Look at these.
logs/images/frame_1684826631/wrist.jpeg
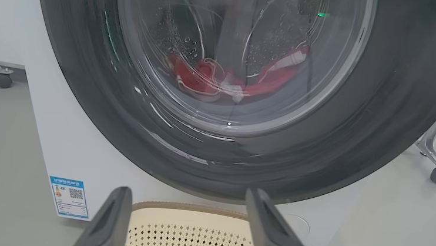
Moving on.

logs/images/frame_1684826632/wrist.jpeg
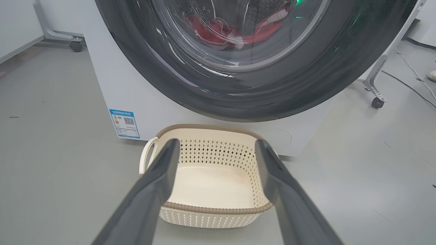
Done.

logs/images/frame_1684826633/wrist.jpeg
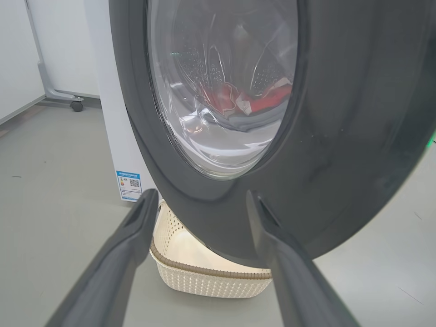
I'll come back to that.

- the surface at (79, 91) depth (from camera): 34.8 inches
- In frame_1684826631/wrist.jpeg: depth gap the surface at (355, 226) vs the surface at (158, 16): 11.9 inches
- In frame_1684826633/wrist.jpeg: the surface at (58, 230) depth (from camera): 20.1 inches
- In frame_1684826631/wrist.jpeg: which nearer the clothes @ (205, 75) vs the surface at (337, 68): The surface at (337, 68)
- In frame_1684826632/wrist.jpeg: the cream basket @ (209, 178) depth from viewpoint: 19.2 inches
